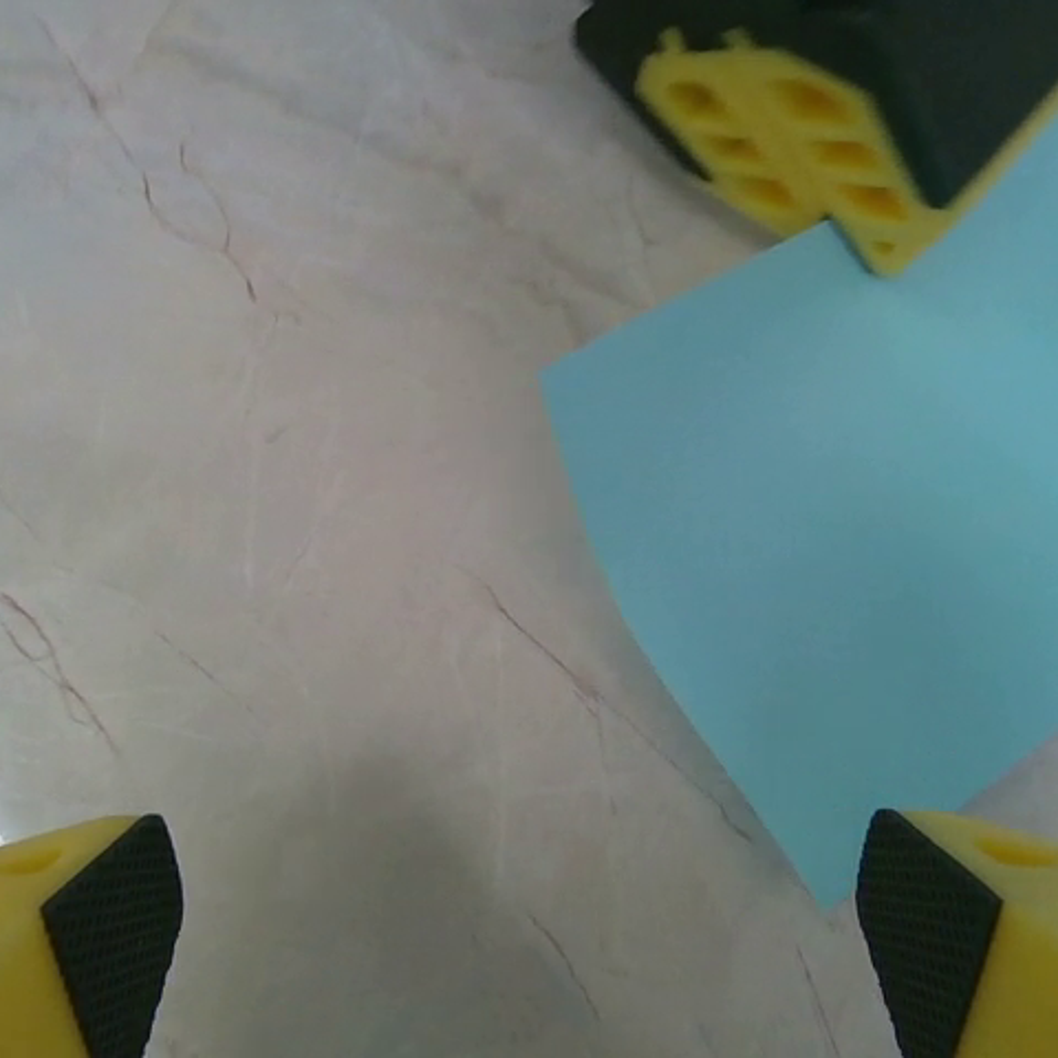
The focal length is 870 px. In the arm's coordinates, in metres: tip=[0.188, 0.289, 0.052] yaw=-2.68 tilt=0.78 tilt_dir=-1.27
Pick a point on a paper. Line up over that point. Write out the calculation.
Paper: pixel (904, 512)
Spot straight below the gripper: (473, 842)
Offset right in the image ≈ 0.078 m
Offset up in the image ≈ 0.055 m
Image right, in the arm's axes = (cos(yaw), sin(yaw)) = (cos(-2.68), sin(-2.68)) = (-0.895, -0.445)
Image up, in the arm's axes = (-sin(yaw), cos(yaw)) = (0.445, -0.895)
Move = offset right × image right + offset up × image up = 0.078 × (-0.895, -0.445) + 0.055 × (0.445, -0.895) = (-0.045, -0.084) m
Goal = tip + move = (0.188, 0.289) + (-0.045, -0.084) = (0.143, 0.205) m
Distance to move = √((-0.045)² + (-0.084)²) = 0.095 m
Lined up before the move (within 0.02 m)? 0.095 ≥ 0.02, so no
